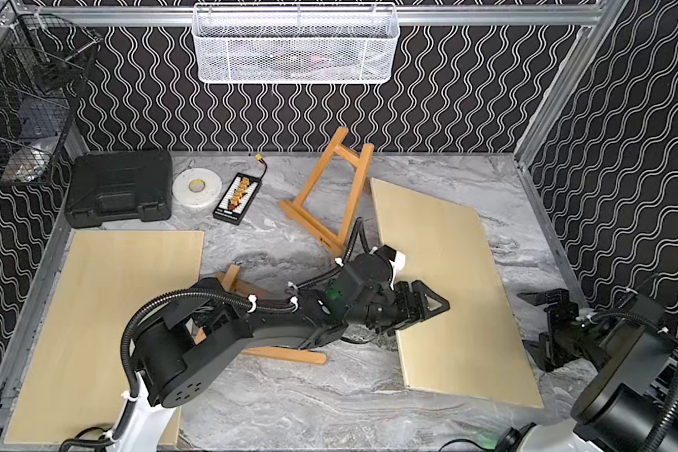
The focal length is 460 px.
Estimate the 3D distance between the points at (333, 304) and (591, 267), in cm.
64.4
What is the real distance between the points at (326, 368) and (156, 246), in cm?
45.5
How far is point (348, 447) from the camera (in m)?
0.797
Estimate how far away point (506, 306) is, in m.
0.954
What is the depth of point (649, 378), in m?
0.462
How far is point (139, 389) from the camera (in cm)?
55.0
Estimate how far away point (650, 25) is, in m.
0.839
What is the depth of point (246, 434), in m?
0.810
